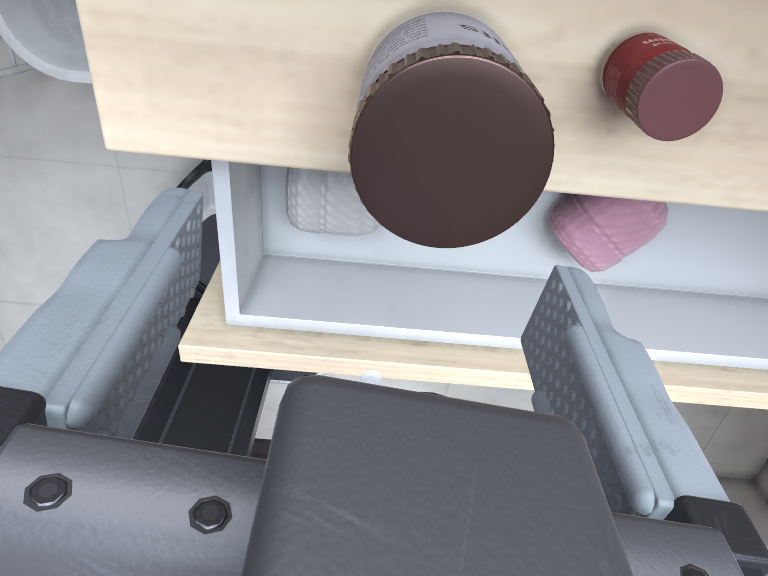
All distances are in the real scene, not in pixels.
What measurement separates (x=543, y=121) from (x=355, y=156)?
0.238ft

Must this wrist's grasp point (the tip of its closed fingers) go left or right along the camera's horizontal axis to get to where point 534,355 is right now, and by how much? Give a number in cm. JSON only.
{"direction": "right", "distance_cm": 4.4}

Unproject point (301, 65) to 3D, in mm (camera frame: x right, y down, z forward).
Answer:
(-44, -118, 299)

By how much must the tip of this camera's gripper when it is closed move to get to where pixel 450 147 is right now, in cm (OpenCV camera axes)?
(2.8, -5.0, 6.1)

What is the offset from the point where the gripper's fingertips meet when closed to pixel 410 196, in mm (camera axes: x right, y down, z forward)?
(13, -33, 73)

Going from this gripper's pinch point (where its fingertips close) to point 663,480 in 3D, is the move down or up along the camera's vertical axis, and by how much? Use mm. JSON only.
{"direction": "down", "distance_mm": 38}

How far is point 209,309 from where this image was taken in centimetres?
48.9

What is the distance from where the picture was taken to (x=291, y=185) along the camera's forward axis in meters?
0.445

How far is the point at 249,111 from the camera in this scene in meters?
0.314

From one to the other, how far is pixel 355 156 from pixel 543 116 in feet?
0.239

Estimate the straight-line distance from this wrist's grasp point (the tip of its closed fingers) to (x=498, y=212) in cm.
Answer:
9.5

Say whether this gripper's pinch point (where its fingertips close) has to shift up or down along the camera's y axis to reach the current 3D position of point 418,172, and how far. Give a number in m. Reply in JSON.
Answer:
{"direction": "up", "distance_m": 0.041}

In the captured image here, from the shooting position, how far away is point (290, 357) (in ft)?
1.486

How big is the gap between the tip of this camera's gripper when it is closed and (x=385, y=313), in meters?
0.330

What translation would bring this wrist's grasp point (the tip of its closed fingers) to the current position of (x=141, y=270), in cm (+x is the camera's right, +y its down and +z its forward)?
(-4.6, 0.1, -4.4)

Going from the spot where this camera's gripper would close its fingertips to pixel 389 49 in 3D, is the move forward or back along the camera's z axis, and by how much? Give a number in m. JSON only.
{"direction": "forward", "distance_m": 0.085}

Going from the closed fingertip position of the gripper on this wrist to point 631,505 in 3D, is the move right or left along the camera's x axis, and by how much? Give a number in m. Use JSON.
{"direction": "right", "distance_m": 0.045}

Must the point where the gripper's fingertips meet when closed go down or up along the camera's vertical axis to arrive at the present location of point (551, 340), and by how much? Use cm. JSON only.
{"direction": "down", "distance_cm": 1.8}

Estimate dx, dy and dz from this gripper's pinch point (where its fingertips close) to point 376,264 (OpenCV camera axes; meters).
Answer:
(-0.005, -0.018, 0.390)

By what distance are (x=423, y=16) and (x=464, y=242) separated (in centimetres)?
11.1
